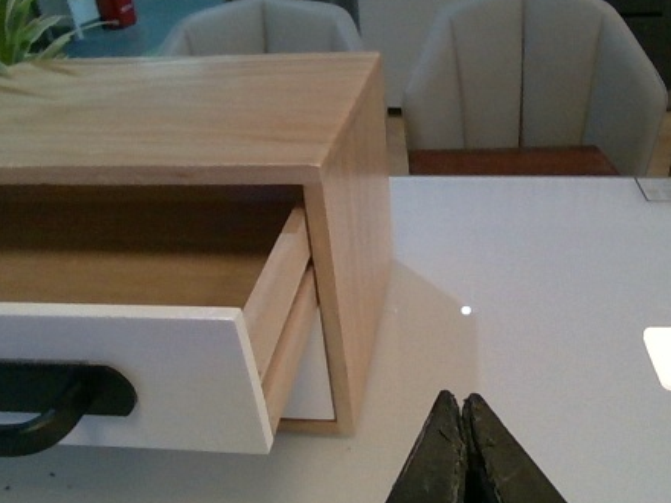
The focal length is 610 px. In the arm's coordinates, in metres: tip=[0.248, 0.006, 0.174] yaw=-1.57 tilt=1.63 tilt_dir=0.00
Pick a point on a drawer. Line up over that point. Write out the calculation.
Drawer: at (90, 369)
Going straight down, the gripper lands: below the picture
Gap right in the picture ≈ -0.145 m
Gap up in the picture ≈ 0.129 m
Picture right, in the arm's axes = (cos(yaw), sin(yaw)) = (cos(-1.57), sin(-1.57)) = (0.001, -1.000)
Picture up, in the arm's axes = (-sin(yaw), cos(yaw)) = (1.000, 0.001)
Move = gap right × picture right + gap up × picture up = -0.145 × (0.001, -1.000) + 0.129 × (1.000, 0.001) = (0.129, 0.145) m
Goal = tip + move = (0.248, 0.006) + (0.129, 0.145) = (0.377, 0.151) m
Distance to move = √(0.129² + 0.145²) = 0.194 m
Lined up before moving (within 0.02 m)? 0.194 ≥ 0.02, so no
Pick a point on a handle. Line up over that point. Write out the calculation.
Handle: at (12, 398)
Going straight down, the gripper lands: below the picture
Gap right in the picture ≈ -0.183 m
Gap up in the picture ≈ 0.129 m
Picture right, in the arm's axes = (cos(yaw), sin(yaw)) = (cos(-1.57), sin(-1.57)) = (0.001, -1.000)
Picture up, in the arm's axes = (-sin(yaw), cos(yaw)) = (1.000, 0.001)
Move = gap right × picture right + gap up × picture up = -0.183 × (0.001, -1.000) + 0.129 × (1.000, 0.001) = (0.129, 0.183) m
Goal = tip + move = (0.248, 0.006) + (0.129, 0.183) = (0.377, 0.189) m
Distance to move = √(0.129² + 0.183²) = 0.224 m
Lined up before moving (within 0.02 m)? 0.224 ≥ 0.02, so no
